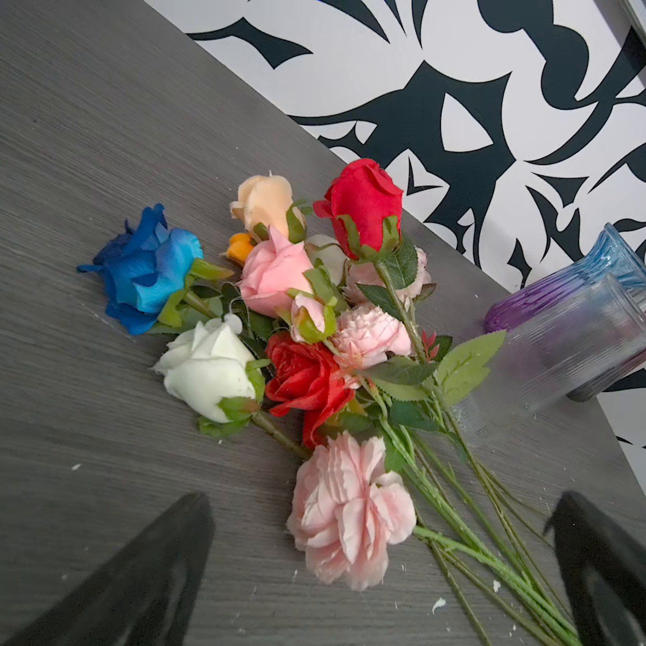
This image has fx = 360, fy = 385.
Which would a lidar pulse from the camera bounce back from sooner: the big pink ruffled bloom @ [370, 335] or the purple vase @ [613, 259]?
Answer: the big pink ruffled bloom
Which of the purple vase @ [613, 259] or the big pink ruffled bloom @ [370, 335] would come nearer the other if slid rightward in the camera's view?
Answer: the big pink ruffled bloom
Should the camera swing left or right to carry the purple vase @ [613, 259] away from the centre of the view?
Answer: left
